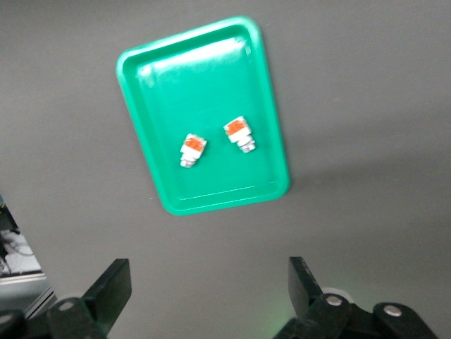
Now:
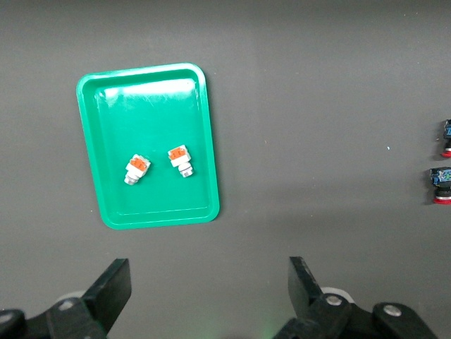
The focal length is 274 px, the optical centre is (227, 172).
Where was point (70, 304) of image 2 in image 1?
on the gripper
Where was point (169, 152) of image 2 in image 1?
[225, 126]
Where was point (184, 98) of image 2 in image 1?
[235, 61]
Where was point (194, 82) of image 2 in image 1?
[245, 40]
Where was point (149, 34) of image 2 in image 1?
out of view
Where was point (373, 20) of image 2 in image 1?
out of view
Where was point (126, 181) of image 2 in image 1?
[183, 164]
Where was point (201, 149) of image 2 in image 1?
[260, 118]
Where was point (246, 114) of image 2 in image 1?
[311, 68]
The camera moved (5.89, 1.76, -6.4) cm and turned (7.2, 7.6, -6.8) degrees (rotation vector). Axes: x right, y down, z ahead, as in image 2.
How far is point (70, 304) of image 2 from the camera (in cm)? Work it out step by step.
In image 1: it moves with the camera, so can't triangulate
Depth by eye ≈ 10.6 cm
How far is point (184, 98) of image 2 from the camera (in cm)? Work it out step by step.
In image 1: (235, 61)
Lens distortion: small
With the camera's turn undone = (235, 61) rotated by (-7.2, -7.6, 6.8) degrees = (210, 99)
Disparity in x = 210 - 184 = 26 px
Pixels from centre = 210 - 227 = -17 px
Depth = (focal length · move right - pixels from centre · move ahead) / disparity = (274 · 5.89 - (-17) · (-6.4)) / 26 = (1613.86 - 108.8) / 26 = 1505.06 / 26 = 57.9 cm
